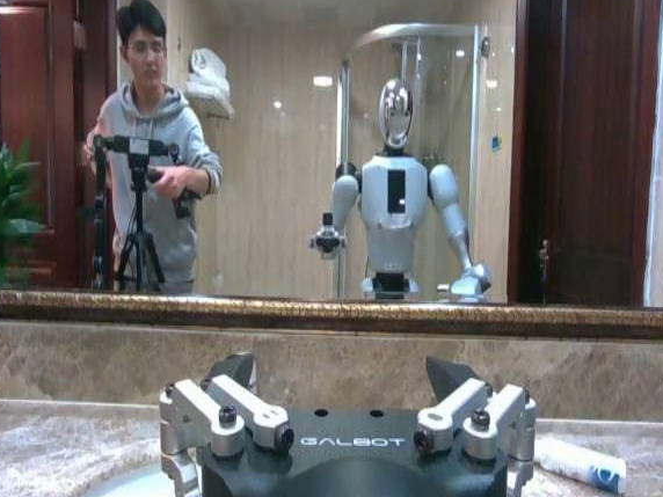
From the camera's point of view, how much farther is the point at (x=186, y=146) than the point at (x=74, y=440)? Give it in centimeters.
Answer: 57.3 cm.
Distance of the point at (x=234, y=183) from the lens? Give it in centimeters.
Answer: 271.6 cm.
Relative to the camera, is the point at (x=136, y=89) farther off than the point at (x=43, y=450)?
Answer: Yes.
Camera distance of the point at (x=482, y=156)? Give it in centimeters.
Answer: 124.0 cm.
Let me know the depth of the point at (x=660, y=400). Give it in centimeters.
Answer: 48.7 cm.
